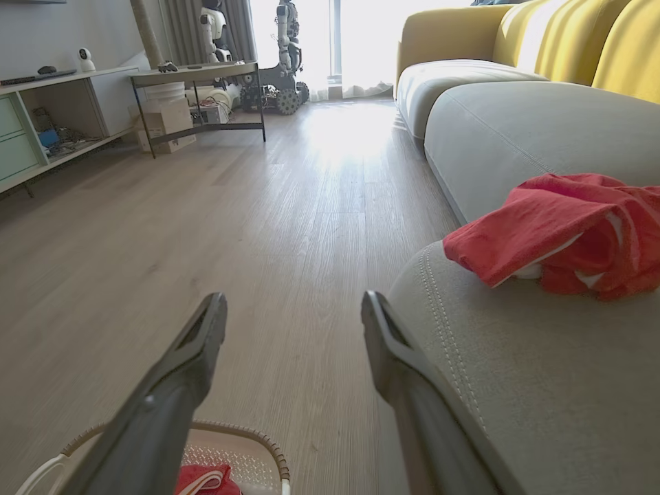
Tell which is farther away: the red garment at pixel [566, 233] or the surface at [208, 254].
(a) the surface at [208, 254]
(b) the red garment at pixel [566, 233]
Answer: a
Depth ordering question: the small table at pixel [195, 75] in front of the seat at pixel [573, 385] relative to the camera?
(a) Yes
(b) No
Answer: b
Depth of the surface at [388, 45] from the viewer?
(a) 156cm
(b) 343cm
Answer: b
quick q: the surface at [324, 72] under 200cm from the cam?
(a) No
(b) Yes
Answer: a
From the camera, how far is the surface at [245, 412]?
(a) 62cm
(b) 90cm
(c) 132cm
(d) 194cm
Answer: a
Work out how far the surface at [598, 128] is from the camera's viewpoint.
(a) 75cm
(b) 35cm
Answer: a
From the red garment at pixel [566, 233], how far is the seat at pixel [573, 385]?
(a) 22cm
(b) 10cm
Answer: b
